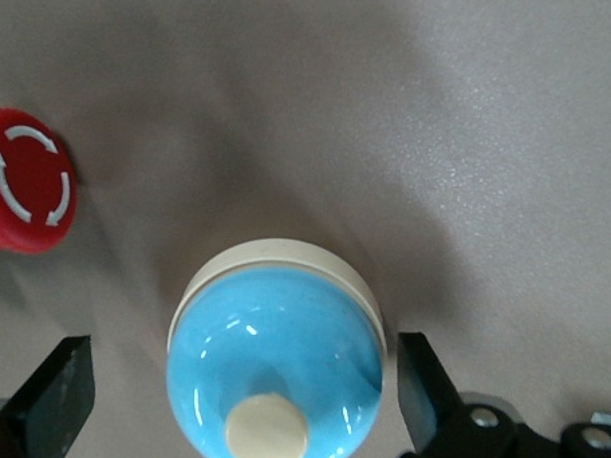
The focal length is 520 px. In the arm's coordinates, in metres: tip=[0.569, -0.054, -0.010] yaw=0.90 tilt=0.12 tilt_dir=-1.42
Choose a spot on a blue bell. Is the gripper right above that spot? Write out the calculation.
Blue bell: at (276, 360)
Going straight down, the gripper lands at: (244, 343)
Error right in the picture ≈ 0.013 m
Error up in the picture ≈ 0.019 m (as if seen from straight overhead; perspective puts the point's pixel below the landing spot)
Picture right, in the arm's axes = (cos(yaw), sin(yaw)) = (cos(0.90), sin(0.90)) = (0.622, 0.783)
Picture up, in the arm's axes = (-sin(yaw), cos(yaw)) = (-0.783, 0.622)
Move = error right × picture right + error up × picture up = 0.013 × (0.622, 0.783) + 0.019 × (-0.783, 0.622) = (-0.007, 0.022) m
New position = tip + move = (0.569, -0.054) + (-0.007, 0.022) = (0.562, -0.032) m
Length of the move = √((-0.007)² + 0.022²) = 0.023 m
Lined up (within 0.02 m)? 0.023 ≥ 0.02, so no
